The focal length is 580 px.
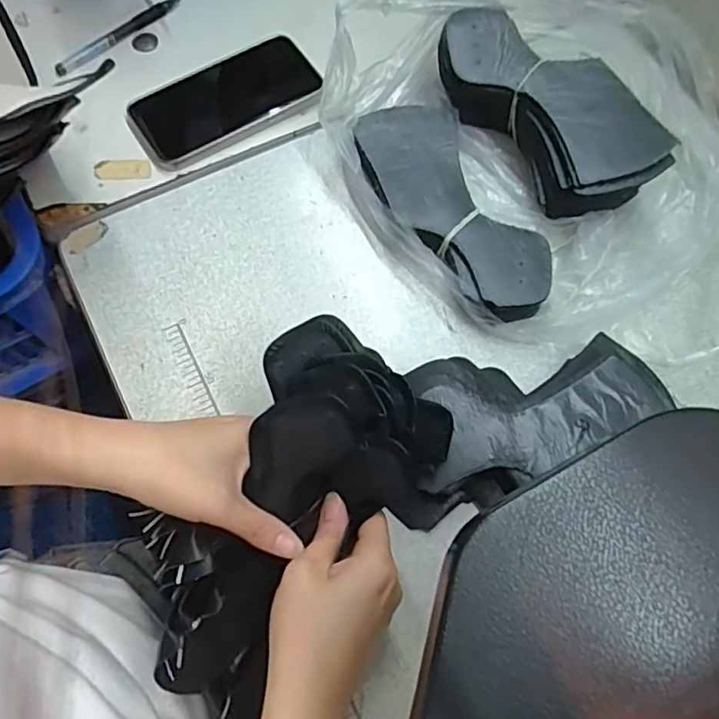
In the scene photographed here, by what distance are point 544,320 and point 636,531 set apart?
237mm

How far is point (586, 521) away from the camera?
214 mm

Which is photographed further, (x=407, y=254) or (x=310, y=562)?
(x=407, y=254)

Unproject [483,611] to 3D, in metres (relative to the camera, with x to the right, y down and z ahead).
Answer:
(0.044, 0.089, 0.203)

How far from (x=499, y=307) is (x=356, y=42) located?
24.1 centimetres

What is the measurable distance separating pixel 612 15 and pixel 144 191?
40.1cm

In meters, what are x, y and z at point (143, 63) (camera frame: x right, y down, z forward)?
(-0.201, -0.275, 0.536)

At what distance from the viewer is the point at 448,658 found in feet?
0.650

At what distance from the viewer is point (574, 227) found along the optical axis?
45.5cm

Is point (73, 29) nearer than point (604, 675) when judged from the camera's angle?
No

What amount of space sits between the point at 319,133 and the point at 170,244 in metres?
0.162

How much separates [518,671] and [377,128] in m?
0.394

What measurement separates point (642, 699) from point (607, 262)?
0.320 m

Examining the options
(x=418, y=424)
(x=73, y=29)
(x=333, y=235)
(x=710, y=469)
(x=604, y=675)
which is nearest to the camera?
(x=604, y=675)

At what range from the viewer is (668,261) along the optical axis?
44.8 cm

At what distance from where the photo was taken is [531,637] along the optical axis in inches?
7.91

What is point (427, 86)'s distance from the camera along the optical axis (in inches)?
19.90

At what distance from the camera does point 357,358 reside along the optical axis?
0.325 m

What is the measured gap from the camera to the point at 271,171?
1.582 feet

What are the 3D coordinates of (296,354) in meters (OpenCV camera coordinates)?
(-0.037, -0.003, 0.338)

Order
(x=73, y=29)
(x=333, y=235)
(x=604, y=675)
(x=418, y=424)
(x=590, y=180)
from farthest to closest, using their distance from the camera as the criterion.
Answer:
(x=73, y=29) → (x=333, y=235) → (x=590, y=180) → (x=418, y=424) → (x=604, y=675)

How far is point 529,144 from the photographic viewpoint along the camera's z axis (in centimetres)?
45.4

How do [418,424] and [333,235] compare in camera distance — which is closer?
[418,424]
